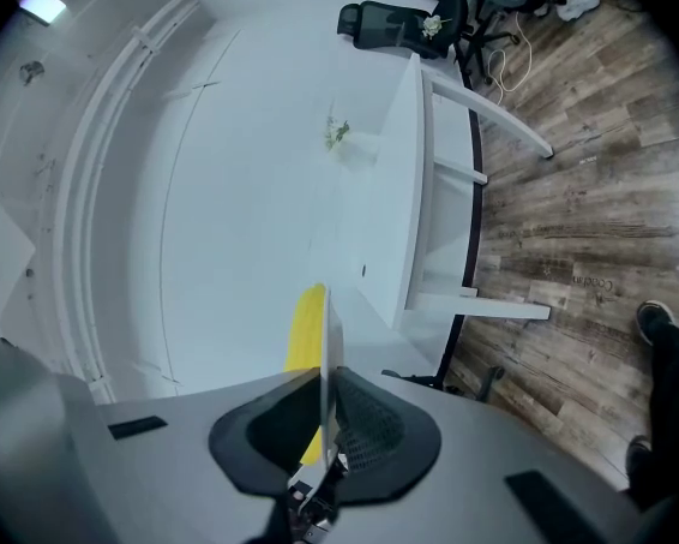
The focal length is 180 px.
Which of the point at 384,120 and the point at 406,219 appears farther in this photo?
the point at 384,120

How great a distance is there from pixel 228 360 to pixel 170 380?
29.77 inches

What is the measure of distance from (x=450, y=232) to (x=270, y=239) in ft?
3.73

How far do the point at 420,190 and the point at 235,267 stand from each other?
1.07 m

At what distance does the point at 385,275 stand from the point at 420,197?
0.831ft

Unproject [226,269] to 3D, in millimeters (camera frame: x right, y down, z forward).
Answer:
(-725, -21, 1041)

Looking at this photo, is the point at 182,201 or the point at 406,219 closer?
the point at 406,219

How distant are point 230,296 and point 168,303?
0.60 meters

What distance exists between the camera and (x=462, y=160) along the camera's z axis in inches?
40.61

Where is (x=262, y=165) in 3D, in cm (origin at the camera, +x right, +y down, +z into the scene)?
(-47.6, -67.8, 99.6)

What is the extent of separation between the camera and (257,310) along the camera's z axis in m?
1.07

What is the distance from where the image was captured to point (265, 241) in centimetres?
103.8

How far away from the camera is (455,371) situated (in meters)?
1.08

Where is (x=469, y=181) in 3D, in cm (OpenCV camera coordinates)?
(90.5, -62.7, 105.4)

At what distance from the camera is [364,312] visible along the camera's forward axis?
1.10m

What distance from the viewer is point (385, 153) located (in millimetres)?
770

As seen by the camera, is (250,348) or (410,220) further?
(250,348)

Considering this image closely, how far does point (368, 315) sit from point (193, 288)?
1.21m

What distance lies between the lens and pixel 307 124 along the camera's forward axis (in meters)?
0.98

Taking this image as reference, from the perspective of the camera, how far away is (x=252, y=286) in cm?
105.7

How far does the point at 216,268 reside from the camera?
1037 millimetres
